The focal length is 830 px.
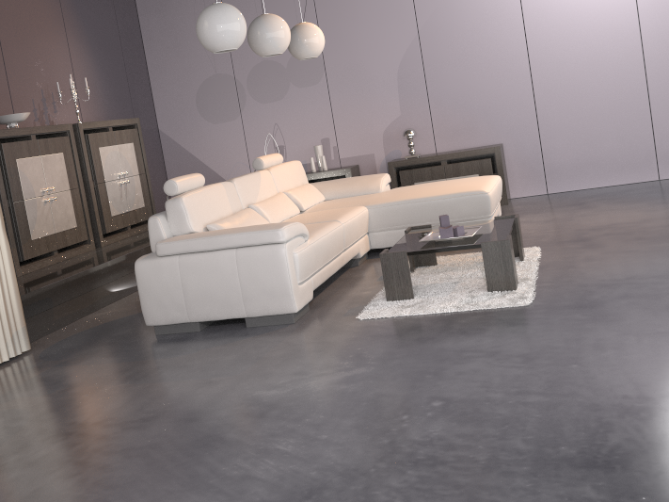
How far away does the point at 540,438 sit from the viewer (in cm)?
259

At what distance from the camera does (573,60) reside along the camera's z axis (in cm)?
785

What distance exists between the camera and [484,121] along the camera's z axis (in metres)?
8.17

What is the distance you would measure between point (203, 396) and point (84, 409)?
21.2 inches

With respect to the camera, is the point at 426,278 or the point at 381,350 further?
the point at 426,278

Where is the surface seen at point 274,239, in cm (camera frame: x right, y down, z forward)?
(-32, -6, 443)

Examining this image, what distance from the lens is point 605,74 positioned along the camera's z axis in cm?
780

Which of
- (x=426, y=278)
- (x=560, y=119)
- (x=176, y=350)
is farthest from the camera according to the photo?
(x=560, y=119)

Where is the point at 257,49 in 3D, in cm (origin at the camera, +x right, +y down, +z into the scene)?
(-53, -139, 567)

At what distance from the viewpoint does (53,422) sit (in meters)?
3.47

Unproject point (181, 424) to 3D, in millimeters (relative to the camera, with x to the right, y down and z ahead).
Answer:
(-587, 660, 3204)

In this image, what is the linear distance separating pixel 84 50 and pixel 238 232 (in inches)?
166

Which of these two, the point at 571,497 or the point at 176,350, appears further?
the point at 176,350

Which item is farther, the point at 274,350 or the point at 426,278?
the point at 426,278

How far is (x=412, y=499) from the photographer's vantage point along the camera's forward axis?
2.32 m

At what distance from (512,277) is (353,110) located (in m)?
4.40

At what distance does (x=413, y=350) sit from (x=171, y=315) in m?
1.61

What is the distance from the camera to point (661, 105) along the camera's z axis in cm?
773

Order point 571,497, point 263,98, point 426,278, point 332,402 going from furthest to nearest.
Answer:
point 263,98, point 426,278, point 332,402, point 571,497

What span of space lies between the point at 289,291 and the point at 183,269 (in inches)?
24.4

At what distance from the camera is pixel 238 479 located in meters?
2.62

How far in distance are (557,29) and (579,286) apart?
4.23 m

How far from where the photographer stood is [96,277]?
5.86m
